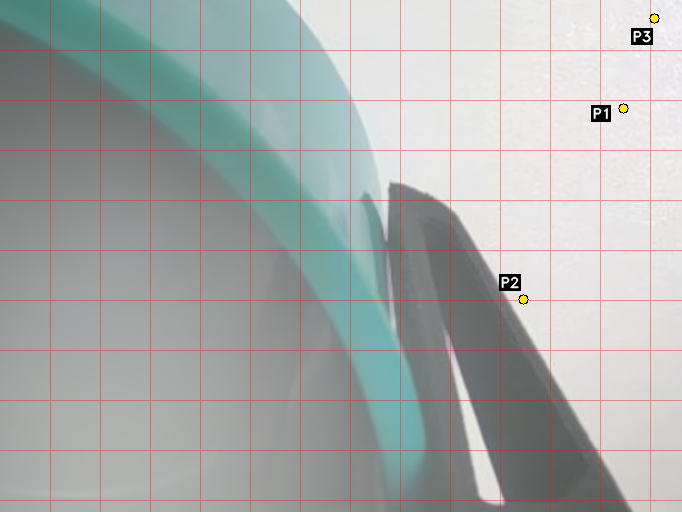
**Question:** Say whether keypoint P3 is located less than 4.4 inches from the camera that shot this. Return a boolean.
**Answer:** False

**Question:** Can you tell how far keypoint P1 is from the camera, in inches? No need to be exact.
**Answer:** 8

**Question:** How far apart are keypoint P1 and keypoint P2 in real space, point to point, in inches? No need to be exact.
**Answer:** 2

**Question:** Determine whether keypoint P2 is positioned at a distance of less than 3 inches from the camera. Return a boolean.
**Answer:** False

